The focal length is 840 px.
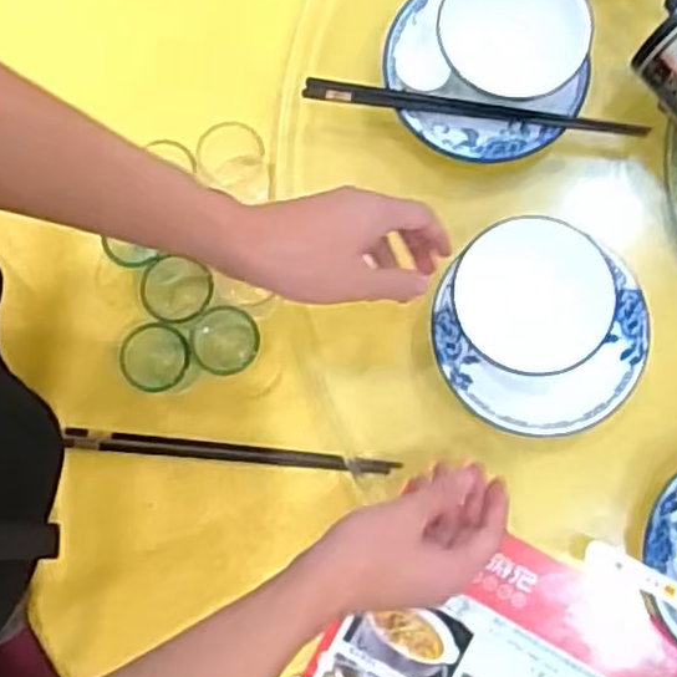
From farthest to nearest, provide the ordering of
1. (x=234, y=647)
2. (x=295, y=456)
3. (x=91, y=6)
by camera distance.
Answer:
(x=91, y=6) > (x=295, y=456) > (x=234, y=647)

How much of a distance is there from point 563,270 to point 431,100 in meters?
0.170

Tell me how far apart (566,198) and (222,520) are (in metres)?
0.384

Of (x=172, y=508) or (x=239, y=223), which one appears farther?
(x=172, y=508)

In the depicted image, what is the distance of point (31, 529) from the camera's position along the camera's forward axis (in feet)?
1.925

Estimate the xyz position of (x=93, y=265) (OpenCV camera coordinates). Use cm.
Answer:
(-20.0, -6.0, 70.1)

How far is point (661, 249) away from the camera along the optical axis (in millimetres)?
677

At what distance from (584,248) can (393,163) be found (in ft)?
0.605

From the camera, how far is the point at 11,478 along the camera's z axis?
22.52 inches

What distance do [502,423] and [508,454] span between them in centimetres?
5.6

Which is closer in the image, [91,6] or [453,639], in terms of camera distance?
[453,639]

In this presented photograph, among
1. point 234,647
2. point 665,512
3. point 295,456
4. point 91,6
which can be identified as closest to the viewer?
point 234,647

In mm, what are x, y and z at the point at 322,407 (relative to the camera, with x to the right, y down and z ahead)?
(-12, 55, 679)

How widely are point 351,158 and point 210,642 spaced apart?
0.406m

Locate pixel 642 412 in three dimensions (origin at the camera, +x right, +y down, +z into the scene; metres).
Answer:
(0.245, 0.060, 0.669)

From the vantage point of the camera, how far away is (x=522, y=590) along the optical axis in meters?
0.647

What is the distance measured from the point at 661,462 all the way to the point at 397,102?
0.352 meters

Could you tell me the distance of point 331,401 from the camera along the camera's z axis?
67.9cm

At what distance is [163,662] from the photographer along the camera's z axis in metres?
0.466

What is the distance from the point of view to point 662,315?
0.674m

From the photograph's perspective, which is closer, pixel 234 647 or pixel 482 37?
pixel 234 647

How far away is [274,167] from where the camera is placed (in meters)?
0.710

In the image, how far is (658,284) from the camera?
676 millimetres
